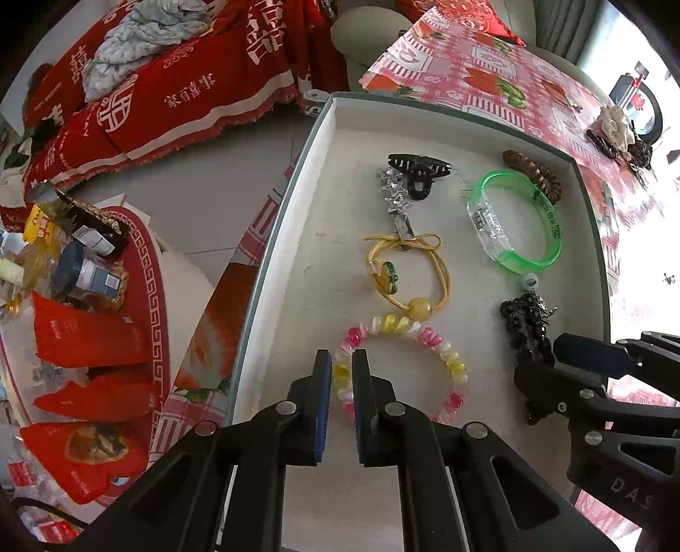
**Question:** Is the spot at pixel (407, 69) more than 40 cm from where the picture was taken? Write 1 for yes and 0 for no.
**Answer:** 0

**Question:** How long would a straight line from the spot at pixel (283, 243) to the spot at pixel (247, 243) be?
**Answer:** roughly 2.7 cm

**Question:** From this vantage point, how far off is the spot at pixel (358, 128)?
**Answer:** About 18.1 cm from the camera.

